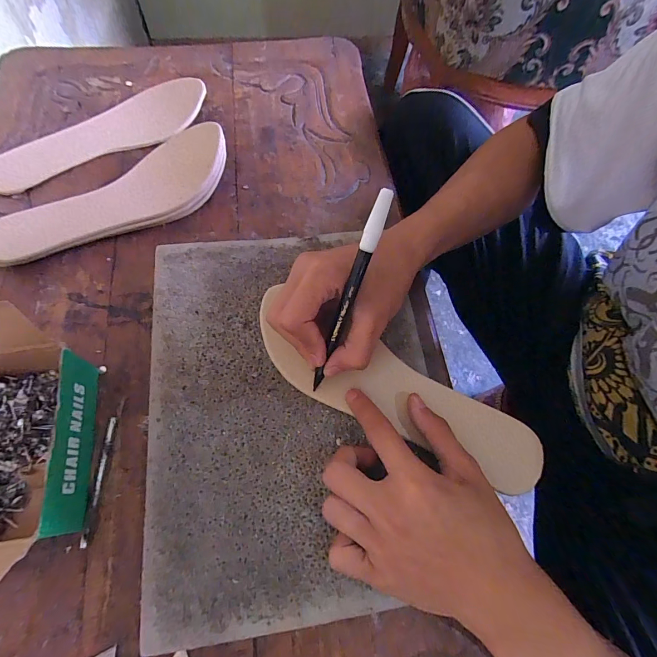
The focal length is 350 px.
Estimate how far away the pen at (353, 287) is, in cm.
23.8
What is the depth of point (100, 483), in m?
0.250
